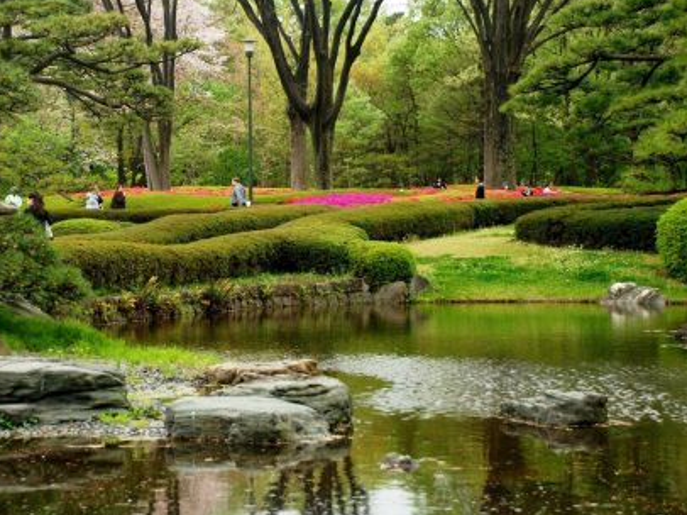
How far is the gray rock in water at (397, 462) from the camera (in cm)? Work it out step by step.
Edge pixels: (382, 460), (418, 466)
Physical size: about 29.0 cm
Apparent size = sqrt((418 - 382)^2 + (466 - 460)^2) = 36 px
Focal length: about 1090 px
Distance = focal length * physical size / apparent size = 1090 * 29.0 / 36 = 878.1 cm
